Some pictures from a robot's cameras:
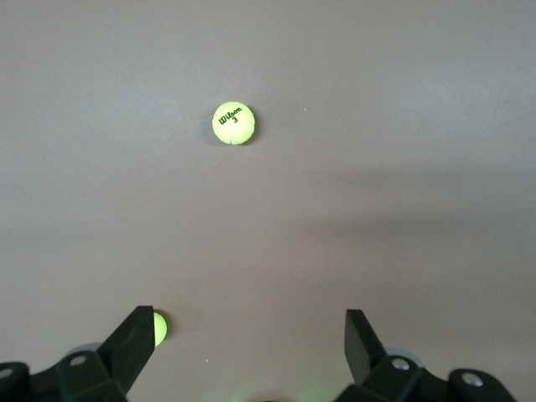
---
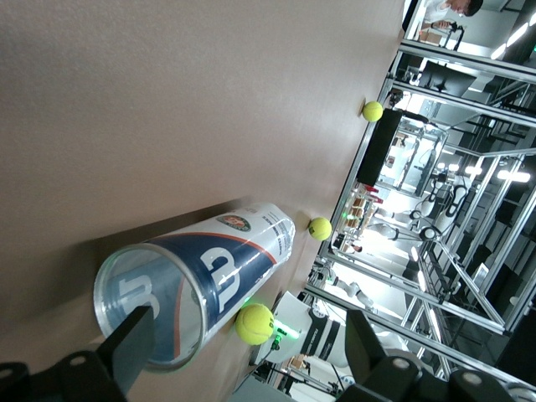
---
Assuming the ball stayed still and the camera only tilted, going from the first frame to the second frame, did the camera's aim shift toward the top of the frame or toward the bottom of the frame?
Toward the top of the frame
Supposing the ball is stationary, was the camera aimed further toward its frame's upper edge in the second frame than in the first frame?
Yes
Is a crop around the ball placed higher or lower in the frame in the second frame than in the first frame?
Lower
